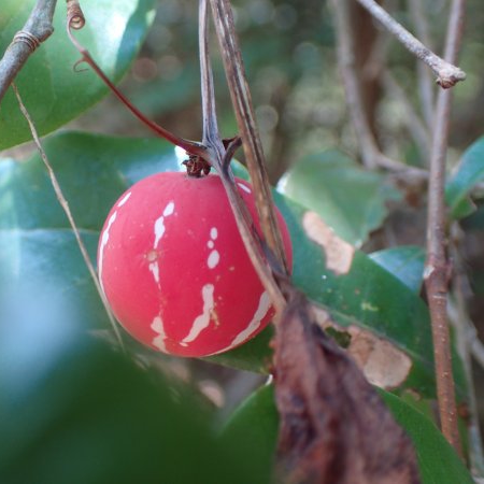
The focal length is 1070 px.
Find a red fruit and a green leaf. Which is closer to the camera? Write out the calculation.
Red fruit: pixel (182, 267), depth ≈ 12.3 cm
Green leaf: pixel (133, 159), depth ≈ 16.4 cm
Compare the depths: 12.3 < 16.4
Closer: red fruit
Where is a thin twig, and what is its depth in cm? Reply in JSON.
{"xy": [68, 214], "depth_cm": 12.8}
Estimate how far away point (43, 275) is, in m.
0.15
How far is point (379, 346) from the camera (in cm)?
15.2
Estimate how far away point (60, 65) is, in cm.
15.4
